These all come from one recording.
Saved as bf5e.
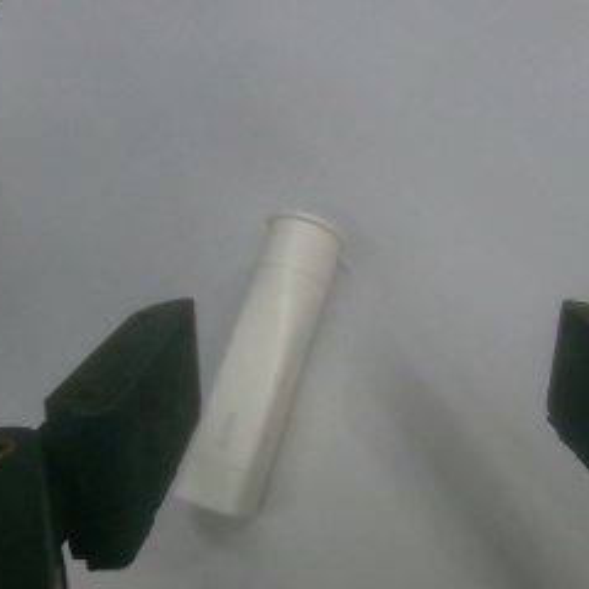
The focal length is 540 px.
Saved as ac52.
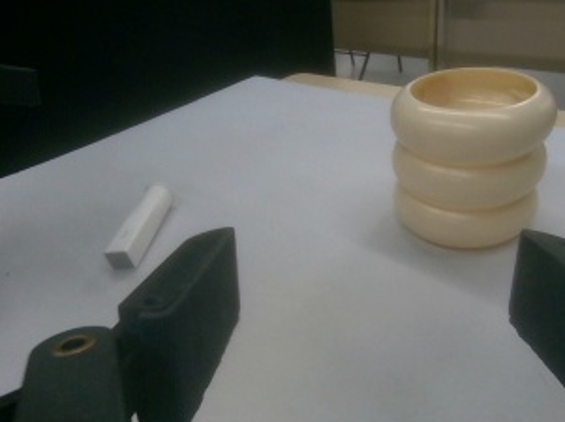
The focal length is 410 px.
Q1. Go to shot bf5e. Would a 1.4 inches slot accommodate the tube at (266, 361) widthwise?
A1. Yep.

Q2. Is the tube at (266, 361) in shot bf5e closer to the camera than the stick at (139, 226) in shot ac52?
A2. Yep.

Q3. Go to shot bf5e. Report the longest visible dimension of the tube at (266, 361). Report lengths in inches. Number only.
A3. 3.5

